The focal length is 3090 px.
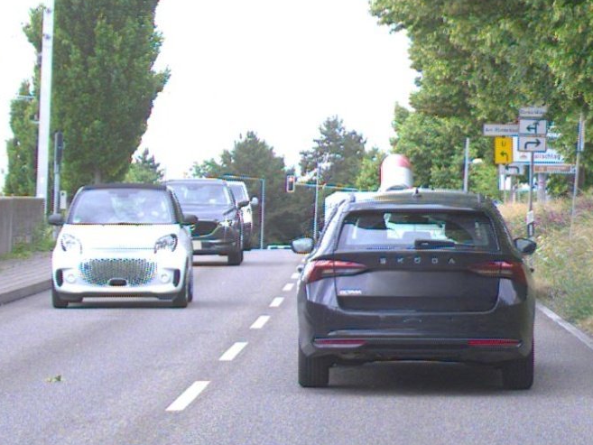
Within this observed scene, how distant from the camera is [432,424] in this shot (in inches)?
786

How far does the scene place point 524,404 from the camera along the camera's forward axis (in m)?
21.6

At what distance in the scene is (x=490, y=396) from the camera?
22.2 meters

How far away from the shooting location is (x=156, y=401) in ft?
71.8

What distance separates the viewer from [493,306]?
2145 cm
